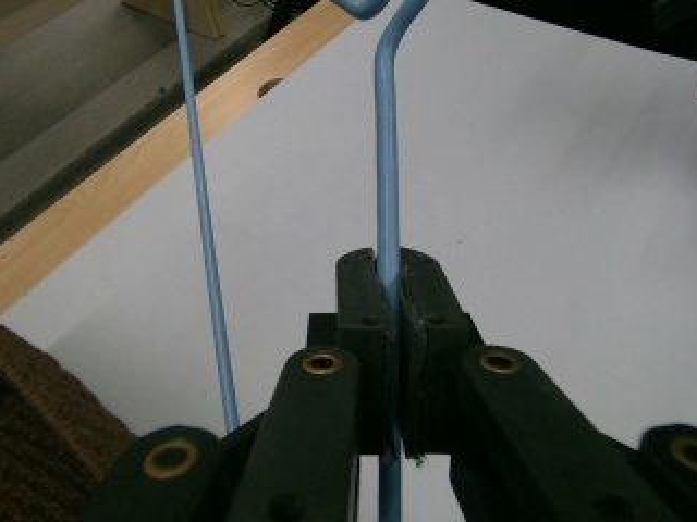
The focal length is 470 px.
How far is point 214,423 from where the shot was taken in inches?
12.72

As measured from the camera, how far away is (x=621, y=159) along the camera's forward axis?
0.436 m

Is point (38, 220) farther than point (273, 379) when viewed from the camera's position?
Yes

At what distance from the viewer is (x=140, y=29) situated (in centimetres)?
167.8

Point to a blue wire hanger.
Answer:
(386, 196)

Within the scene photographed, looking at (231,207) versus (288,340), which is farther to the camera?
(231,207)

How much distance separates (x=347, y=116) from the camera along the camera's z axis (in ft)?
1.614

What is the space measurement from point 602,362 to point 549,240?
0.106 metres

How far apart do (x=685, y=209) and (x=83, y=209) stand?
21.52 inches

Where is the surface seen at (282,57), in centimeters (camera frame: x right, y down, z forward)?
(-8.3, -25.3, 58.0)

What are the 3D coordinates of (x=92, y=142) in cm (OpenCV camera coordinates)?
(-75.7, -35.1, 136.3)

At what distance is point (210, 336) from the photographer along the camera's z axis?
1.184 feet

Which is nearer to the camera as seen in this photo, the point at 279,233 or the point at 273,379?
the point at 273,379

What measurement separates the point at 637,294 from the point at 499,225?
0.114m

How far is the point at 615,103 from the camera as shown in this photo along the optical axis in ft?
1.570

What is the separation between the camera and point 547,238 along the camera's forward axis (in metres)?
0.395

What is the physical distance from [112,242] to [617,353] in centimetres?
41.9

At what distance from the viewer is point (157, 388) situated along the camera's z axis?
33.9cm
